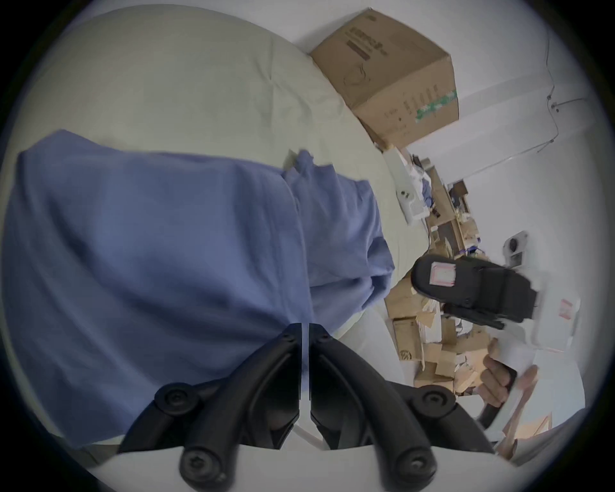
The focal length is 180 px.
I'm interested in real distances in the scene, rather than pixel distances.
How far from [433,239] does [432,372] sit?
5.250ft

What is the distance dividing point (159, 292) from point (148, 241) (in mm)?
33

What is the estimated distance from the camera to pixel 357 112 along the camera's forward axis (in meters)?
0.587

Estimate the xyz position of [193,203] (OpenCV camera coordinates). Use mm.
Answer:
(-84, -32, 115)

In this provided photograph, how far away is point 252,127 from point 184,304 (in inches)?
7.60

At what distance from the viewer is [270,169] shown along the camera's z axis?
0.572 feet

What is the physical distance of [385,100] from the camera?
0.522m

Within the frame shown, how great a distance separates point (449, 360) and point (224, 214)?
2253mm

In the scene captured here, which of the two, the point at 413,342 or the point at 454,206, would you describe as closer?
the point at 413,342

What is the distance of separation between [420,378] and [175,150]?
248.8 cm

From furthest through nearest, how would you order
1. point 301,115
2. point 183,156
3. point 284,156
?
point 301,115
point 284,156
point 183,156

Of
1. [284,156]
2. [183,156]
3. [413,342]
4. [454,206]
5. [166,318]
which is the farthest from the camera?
[454,206]

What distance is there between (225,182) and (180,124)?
0.079 metres

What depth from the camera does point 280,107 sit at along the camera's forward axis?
0.748ft

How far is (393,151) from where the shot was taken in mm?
607

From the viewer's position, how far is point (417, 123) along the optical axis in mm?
673

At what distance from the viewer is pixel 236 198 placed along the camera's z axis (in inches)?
5.58

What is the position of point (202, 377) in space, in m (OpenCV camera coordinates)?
(-0.069, 0.086, 0.087)

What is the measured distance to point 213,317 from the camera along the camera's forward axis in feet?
0.360

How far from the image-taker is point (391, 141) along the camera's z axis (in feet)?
2.672

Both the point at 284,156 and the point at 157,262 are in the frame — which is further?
the point at 284,156

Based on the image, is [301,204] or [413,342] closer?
[301,204]

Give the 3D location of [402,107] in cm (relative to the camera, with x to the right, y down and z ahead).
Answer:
(40.8, -59.9, 56.2)
